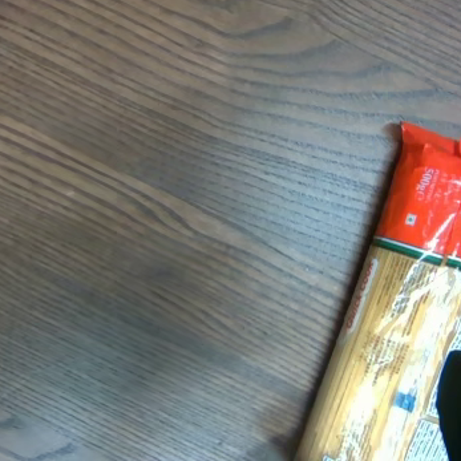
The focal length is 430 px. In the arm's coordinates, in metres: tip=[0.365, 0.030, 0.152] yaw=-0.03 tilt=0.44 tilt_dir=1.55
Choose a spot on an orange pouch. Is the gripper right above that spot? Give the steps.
Orange pouch: pixel (457, 241)
Spot straight below the gripper: (202, 275)
Gap right in the picture ≈ 0.132 m
Gap up in the picture ≈ 0.023 m
Picture right, in the arm's axes = (cos(yaw), sin(yaw)) = (cos(-0.03), sin(-0.03)) = (1.000, -0.030)
Picture up, in the arm's axes = (-sin(yaw), cos(yaw)) = (0.030, 1.000)
Move = gap right × picture right + gap up × picture up = 0.132 × (1.000, -0.030) + 0.023 × (0.030, 1.000) = (0.133, 0.019) m
Target = tip + move = (0.365, 0.030) + (0.133, 0.019) = (0.498, 0.049) m
Length of the move = √(0.133² + 0.019²) = 0.134 m
Lined up (within 0.02 m)? 0.134 ≥ 0.02, so no
